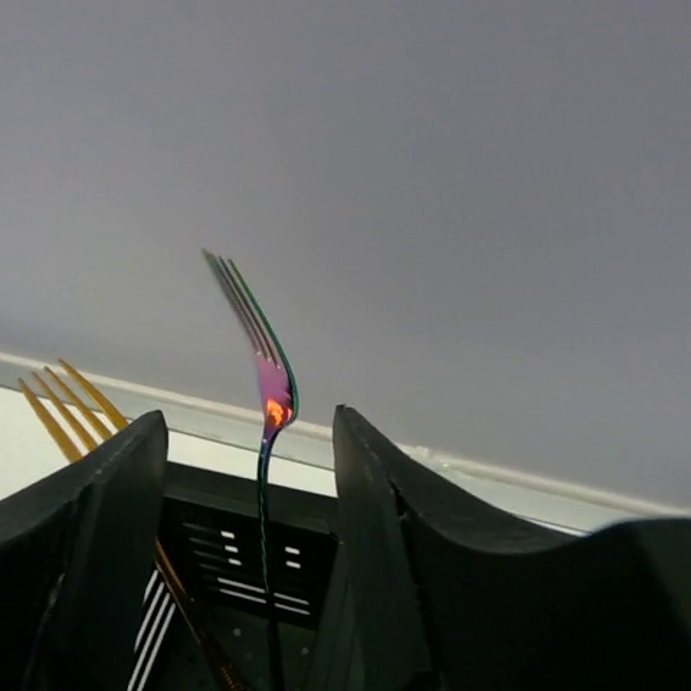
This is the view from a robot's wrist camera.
- Is the gold fork at x=213, y=654 at a distance of less than 40 cm from the tips of the gripper fingers?
1. Yes 2. No
- 1. Yes
